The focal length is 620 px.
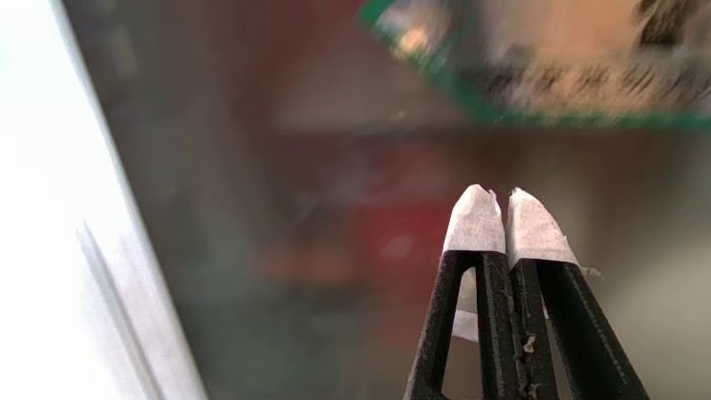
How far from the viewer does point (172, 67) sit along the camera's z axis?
0.342 m

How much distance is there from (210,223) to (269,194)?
45mm

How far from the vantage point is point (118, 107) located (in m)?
0.359

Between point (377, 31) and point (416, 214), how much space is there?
0.371ft

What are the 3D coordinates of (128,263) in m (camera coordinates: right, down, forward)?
(-0.143, 0.041, 0.419)

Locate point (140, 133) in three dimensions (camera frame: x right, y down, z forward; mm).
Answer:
(-116, -36, 366)

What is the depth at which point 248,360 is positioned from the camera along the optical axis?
0.456 metres

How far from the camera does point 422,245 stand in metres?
0.386

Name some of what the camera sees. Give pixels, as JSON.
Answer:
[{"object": "sticker", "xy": [657, 14]}]

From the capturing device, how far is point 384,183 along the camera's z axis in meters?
0.366

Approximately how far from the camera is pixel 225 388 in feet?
1.560

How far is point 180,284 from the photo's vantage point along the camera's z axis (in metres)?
0.425

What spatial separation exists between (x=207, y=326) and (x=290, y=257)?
0.090 m

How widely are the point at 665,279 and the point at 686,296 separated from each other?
26 mm

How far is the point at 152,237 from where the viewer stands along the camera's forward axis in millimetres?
407
